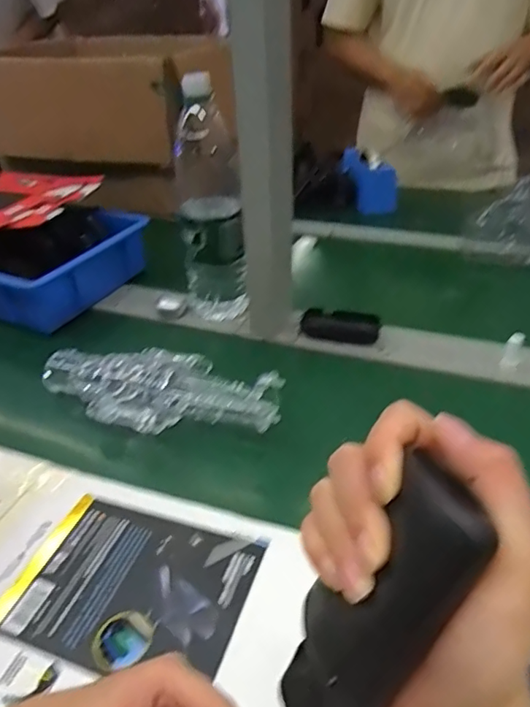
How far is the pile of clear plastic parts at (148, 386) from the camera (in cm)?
62.3
